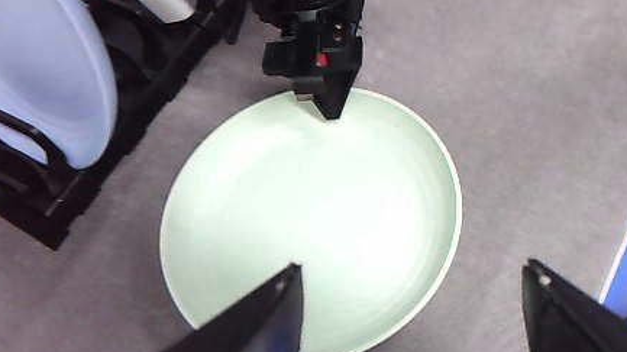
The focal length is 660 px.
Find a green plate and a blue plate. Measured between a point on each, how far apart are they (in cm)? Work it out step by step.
Green plate: pixel (317, 223), depth ≈ 45.5 cm
Blue plate: pixel (12, 21), depth ≈ 45.1 cm
Offset across the image ≈ 25.0 cm
Depth offset = 45.5 − 45.1 = 0.4 cm
Distance = √(offset across the image² + depth offset²) = √(25.0² + 0.4²) = 25.0 cm
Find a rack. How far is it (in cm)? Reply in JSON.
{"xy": [26, 196], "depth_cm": 46.9}
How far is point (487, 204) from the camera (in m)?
0.450
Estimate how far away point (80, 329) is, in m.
0.439
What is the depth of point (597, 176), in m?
0.451
